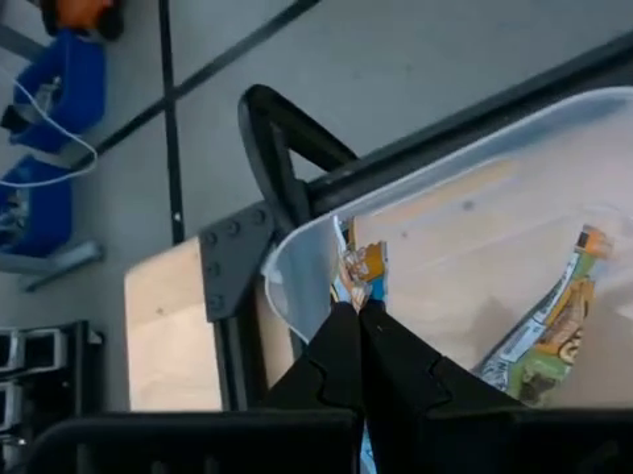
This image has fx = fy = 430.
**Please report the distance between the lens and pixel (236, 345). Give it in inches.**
9.7in.

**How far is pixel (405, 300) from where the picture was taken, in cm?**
21.6cm.

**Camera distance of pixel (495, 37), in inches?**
42.7in.

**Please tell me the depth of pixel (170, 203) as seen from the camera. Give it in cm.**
171.7cm.

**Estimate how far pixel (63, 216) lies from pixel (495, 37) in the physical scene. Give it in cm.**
206.2cm.

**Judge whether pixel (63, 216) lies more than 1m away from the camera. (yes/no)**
Yes.

